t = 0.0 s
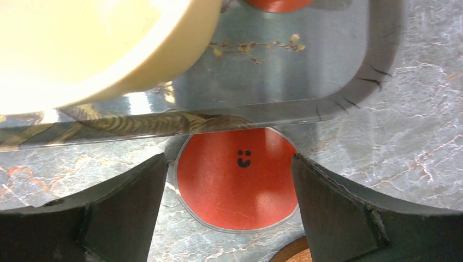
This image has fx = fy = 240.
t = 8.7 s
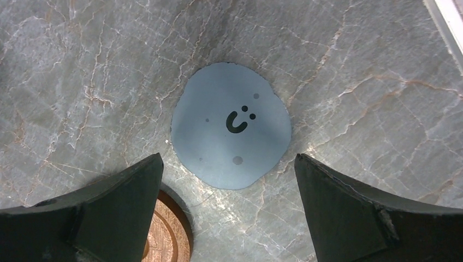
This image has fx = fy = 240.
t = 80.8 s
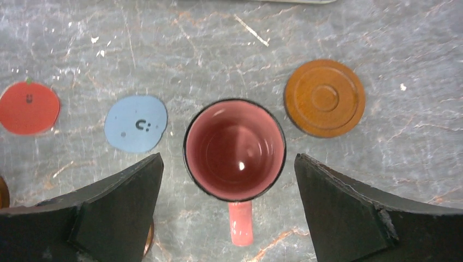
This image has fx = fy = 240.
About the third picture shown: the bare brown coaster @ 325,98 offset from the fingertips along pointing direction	15.7 cm
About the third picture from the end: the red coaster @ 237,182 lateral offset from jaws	0.6 cm right
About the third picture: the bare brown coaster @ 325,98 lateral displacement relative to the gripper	13.1 cm right
